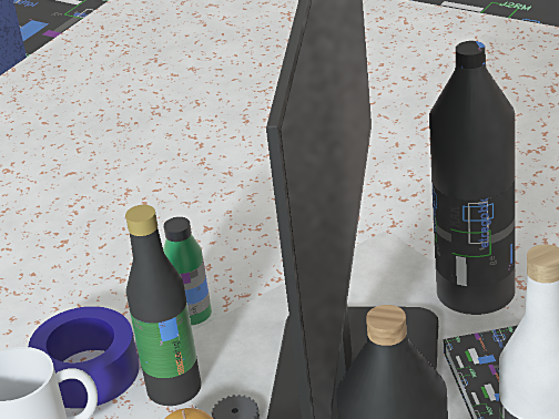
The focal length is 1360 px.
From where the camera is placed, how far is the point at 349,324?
1516 millimetres

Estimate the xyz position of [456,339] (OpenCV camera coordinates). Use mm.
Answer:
(188, 139, 1460)

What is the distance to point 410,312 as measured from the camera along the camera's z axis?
1.52m

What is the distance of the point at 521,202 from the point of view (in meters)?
1.69

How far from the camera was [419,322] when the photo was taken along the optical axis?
59.34 inches

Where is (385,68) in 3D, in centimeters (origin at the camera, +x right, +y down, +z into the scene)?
(15.4, -20.6, 200.4)

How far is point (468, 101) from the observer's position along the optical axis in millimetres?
1388

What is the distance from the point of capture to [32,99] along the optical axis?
6.685 feet

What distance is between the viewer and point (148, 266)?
4.460 ft

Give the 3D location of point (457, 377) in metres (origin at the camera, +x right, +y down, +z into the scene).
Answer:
(0.186, 0.176, 1.435)

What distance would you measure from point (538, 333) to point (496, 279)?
0.37 metres

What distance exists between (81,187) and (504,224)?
620mm

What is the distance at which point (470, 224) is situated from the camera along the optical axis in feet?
4.77

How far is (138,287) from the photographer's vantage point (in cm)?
136.9
